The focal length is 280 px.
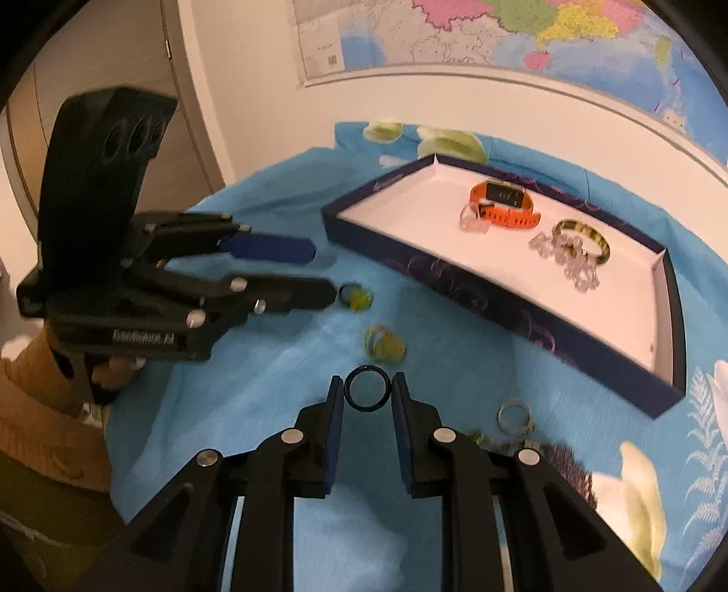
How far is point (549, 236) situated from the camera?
208mm

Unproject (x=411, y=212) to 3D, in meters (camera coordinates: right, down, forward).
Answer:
(0.043, -0.098, 0.254)

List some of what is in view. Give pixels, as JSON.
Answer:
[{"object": "thin black ring", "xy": [351, 397]}, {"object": "silver ring", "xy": [514, 415]}]

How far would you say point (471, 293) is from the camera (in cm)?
16.0

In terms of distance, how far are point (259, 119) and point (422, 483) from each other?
3.183ft

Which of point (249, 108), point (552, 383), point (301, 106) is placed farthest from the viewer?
point (249, 108)

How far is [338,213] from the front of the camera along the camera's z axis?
0.232 metres

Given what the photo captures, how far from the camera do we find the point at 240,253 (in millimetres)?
158

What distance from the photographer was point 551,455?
102 millimetres

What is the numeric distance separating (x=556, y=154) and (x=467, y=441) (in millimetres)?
373

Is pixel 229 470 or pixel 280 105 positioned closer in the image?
pixel 229 470

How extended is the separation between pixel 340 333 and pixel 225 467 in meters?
0.115

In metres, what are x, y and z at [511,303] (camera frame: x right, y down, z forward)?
(0.081, -0.006, 0.141)

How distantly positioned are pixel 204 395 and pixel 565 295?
25.7 cm

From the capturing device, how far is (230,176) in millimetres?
1091

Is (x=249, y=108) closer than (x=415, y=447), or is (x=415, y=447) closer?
(x=415, y=447)

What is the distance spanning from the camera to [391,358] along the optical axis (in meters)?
0.154

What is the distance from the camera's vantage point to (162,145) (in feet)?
2.480
